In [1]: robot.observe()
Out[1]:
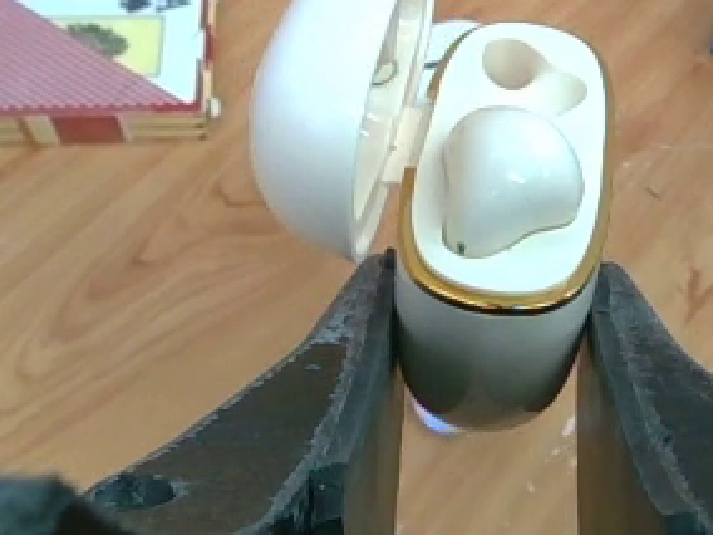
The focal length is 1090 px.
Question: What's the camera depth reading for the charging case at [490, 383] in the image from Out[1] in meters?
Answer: 0.118m

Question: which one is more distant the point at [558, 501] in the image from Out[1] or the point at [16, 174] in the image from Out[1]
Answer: The point at [16, 174] in the image from Out[1]

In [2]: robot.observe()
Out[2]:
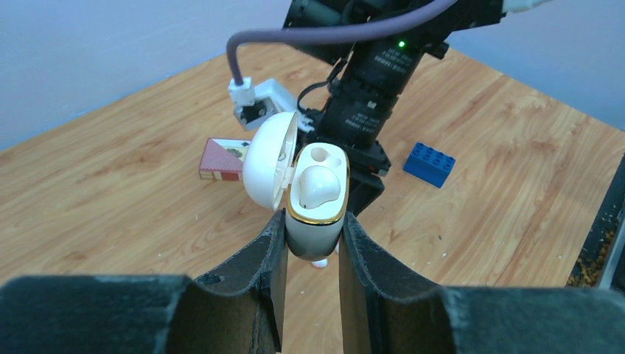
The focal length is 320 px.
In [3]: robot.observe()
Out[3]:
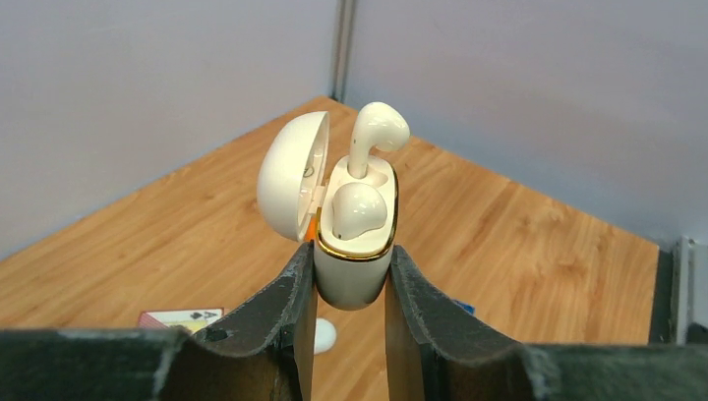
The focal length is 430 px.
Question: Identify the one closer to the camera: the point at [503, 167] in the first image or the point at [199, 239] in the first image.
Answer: The point at [503, 167] in the first image

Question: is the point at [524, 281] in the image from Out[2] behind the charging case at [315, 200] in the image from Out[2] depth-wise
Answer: Yes

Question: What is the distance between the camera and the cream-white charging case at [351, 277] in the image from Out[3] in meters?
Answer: 0.112m

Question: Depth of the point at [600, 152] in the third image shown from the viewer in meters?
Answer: 0.728m

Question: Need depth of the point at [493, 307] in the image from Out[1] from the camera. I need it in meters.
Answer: 0.109m

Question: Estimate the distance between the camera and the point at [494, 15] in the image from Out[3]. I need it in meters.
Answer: 0.720m

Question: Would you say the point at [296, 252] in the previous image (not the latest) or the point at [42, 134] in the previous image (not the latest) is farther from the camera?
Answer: The point at [42, 134] in the previous image (not the latest)

